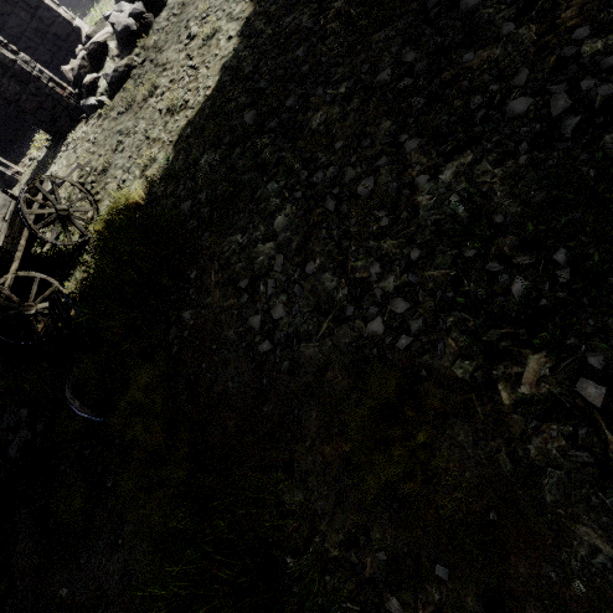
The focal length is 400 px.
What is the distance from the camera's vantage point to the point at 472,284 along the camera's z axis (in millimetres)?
2879

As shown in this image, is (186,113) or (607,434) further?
(186,113)

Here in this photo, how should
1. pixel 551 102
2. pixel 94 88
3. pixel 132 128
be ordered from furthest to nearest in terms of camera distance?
pixel 94 88 → pixel 132 128 → pixel 551 102

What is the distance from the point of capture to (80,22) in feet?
37.7

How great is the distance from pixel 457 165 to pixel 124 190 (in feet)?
19.6

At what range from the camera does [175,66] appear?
26.4 feet

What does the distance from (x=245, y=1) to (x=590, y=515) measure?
8.93 metres

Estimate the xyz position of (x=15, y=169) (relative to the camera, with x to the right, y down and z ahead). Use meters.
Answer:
(-7.99, -3.79, 11.08)

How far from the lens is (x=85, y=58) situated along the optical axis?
9814mm

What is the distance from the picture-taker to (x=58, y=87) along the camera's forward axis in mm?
9772

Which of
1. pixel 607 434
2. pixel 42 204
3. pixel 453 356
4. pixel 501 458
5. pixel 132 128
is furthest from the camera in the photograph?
pixel 132 128

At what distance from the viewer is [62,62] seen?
12.0 m

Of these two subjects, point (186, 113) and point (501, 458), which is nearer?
point (501, 458)

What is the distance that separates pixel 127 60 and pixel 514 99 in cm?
944

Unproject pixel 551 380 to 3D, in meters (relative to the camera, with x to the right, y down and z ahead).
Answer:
(1.48, 0.44, 2.37)

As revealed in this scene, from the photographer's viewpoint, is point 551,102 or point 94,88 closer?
point 551,102

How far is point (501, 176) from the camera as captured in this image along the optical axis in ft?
10.0

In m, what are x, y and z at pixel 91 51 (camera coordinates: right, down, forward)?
(-5.26, -6.26, 9.79)

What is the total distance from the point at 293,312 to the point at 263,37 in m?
5.09

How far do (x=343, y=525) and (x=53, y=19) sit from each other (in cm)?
1466

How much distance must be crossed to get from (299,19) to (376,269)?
15.6ft

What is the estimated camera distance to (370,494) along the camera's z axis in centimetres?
278

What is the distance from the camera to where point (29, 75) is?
9343 mm
